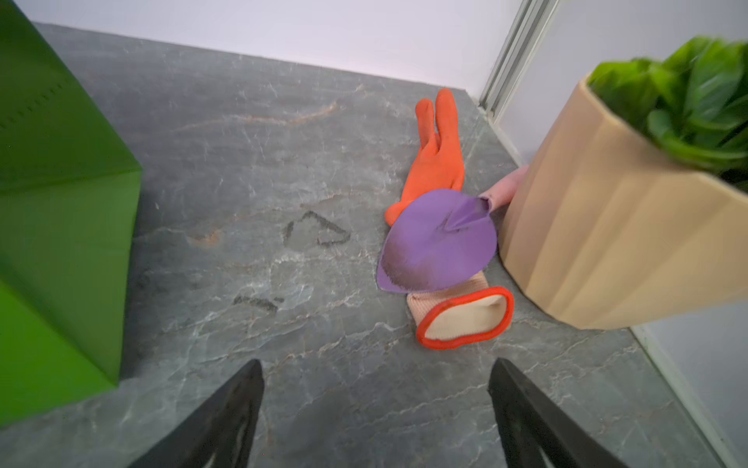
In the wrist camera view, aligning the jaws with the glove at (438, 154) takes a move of six centimetres to the right and four centimetres up.
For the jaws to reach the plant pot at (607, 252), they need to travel thirteen centimetres to the right, one centimetre up and seven centimetres forward.
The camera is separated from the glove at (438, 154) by twenty-four centimetres.
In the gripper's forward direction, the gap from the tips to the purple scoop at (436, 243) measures eleven centimetres.
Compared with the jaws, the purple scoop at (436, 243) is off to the right.
